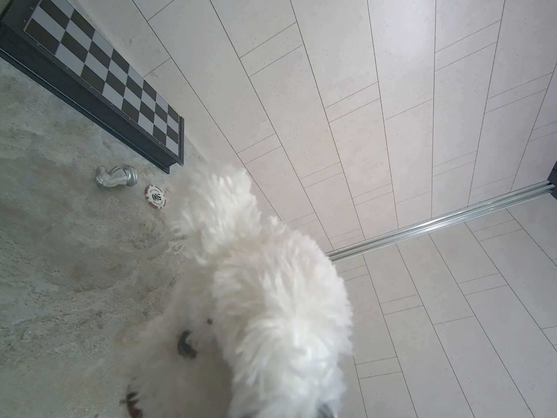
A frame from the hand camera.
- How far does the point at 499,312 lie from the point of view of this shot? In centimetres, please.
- 64.1 centimeters
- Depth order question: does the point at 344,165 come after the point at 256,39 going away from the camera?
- yep
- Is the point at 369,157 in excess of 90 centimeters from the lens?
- nope
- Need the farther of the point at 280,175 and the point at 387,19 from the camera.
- the point at 280,175
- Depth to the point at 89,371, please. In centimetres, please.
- 24.4 centimeters
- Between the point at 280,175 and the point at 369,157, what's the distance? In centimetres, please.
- 26.7 centimeters
